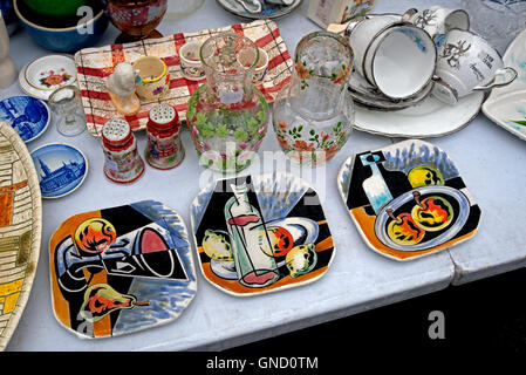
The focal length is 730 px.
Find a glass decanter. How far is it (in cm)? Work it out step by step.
Pixel: (227, 106)
Edges: (225, 172), (230, 33)
Size in pixels = sqrt((230 - 225)^2 + (172 - 33)^2) = 139 px
True size: about 18.1 cm
Depth = focal length * true size / size in pixels = 730 * 18.1 / 139 = 95.1 cm
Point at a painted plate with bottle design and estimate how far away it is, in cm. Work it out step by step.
Pixel: (121, 270)
Edges: (53, 295), (189, 244)
Size in pixels = sqrt((189 - 53)^2 + (295 - 244)^2) = 145 px
True size: about 17.7 cm
Depth = focal length * true size / size in pixels = 730 * 17.7 / 145 = 89.1 cm
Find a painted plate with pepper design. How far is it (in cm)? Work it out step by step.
Pixel: (408, 199)
Edges: (340, 171), (477, 227)
Size in pixels = sqrt((477 - 340)^2 + (227 - 171)^2) = 148 px
True size: about 19.7 cm
Depth = focal length * true size / size in pixels = 730 * 19.7 / 148 = 97.2 cm
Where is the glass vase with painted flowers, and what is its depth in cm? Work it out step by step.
Pixel: (316, 101)
Edges: (305, 164), (328, 33)
Size in pixels = sqrt((328 - 305)^2 + (164 - 33)^2) = 133 px
True size: about 17.5 cm
Depth = focal length * true size / size in pixels = 730 * 17.5 / 133 = 96.1 cm
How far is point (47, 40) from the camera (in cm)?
104.3
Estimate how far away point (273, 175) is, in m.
0.982
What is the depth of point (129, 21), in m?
1.007
